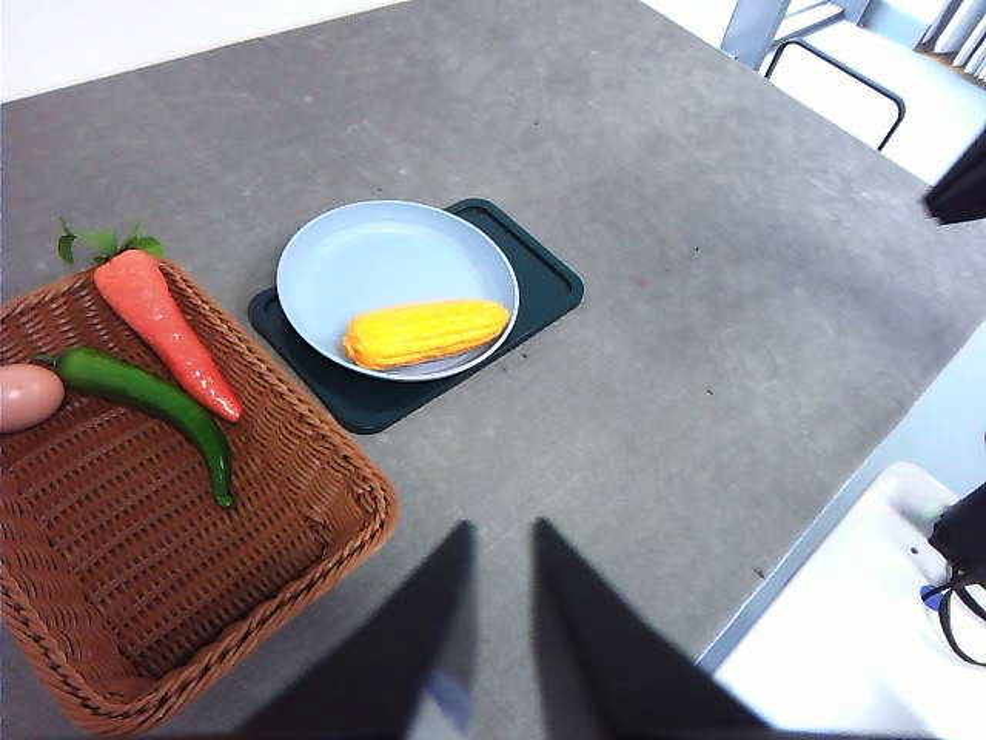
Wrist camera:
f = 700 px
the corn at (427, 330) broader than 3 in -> No.
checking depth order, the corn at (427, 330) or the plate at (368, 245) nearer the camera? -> The corn is closest.
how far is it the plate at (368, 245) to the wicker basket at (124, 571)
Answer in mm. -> About 336 mm apart.
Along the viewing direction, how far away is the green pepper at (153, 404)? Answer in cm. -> About 46.8 cm.
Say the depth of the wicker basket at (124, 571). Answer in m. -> 0.425 m, roughly.
